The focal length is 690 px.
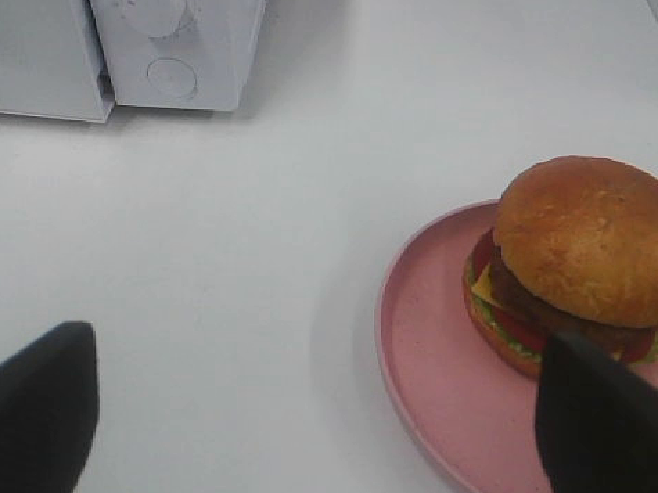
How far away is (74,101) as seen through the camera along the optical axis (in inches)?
20.28

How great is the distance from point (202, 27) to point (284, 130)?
0.100 m

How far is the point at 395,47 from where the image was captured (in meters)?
0.591

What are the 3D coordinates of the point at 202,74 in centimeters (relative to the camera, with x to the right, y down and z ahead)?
(-9.1, -12.4, 49.0)

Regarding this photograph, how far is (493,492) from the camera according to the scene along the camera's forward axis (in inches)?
13.53

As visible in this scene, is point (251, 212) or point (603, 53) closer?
point (251, 212)

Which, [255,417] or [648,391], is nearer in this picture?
[648,391]

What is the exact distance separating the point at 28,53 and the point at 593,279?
0.401m

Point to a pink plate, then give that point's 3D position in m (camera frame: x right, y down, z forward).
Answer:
(437, 366), at (0.059, 0.065, 0.384)

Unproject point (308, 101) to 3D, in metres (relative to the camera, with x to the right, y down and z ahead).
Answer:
(-0.016, -0.115, 0.542)

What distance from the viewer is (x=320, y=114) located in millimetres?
532

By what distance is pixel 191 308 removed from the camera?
414 millimetres

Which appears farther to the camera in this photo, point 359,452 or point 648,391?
point 359,452

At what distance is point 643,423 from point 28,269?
0.406 meters

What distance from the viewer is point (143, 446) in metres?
0.360

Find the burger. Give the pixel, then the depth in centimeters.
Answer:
[596, 241], 32.9 centimeters

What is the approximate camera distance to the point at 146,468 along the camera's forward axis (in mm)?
354

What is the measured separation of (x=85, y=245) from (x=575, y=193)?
11.68 inches

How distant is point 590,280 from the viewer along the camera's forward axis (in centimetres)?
32.7
